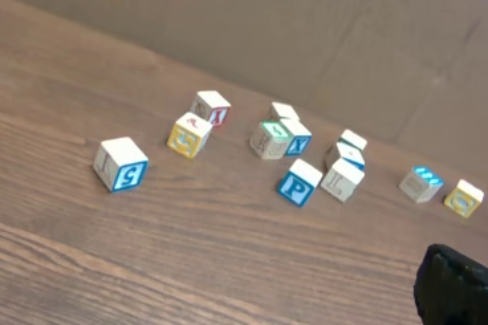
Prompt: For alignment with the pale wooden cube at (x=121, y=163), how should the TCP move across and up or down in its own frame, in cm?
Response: 5.0 centimeters left / 11.1 centimeters down

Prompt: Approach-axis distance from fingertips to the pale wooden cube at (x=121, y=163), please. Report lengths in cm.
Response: 21.9 centimeters

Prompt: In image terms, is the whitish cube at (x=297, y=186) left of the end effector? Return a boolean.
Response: false

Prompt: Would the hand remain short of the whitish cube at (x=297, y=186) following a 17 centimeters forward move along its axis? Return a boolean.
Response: true

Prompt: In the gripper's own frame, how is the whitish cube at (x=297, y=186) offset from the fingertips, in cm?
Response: 11.0 centimeters right / 17.5 centimeters down / 27.9 centimeters forward

